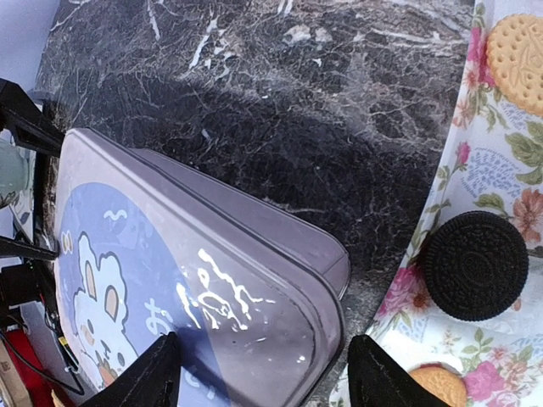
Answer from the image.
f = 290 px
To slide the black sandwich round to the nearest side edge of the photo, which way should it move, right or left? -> right
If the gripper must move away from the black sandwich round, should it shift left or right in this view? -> left
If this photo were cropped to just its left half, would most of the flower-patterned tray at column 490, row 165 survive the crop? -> no
